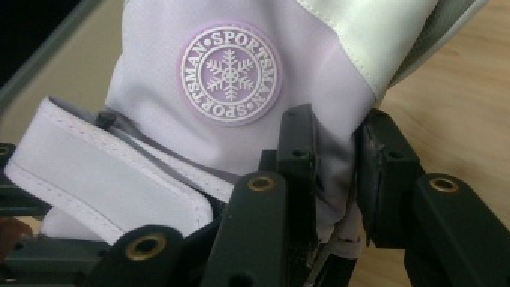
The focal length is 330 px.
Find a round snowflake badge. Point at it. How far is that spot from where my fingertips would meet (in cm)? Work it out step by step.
Where the fingertips would meet: pixel (326, 137), depth ≈ 11.2 cm
Round snowflake badge: pixel (230, 72), depth ≈ 8.9 cm
Ahead = object depth - fingertip depth = 8.9 - 11.2 = -2.3 cm
Right of the fingertips ≈ -2.8 cm
Down from the fingertips ≈ -1.9 cm
Distance = √(ahead² + right² + down²) = √((-2.3)² + (-2.8)² + (-1.9)²) = 4.1 cm
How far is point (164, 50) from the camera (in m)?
0.09
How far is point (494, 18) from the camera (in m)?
0.26
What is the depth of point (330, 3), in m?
0.09
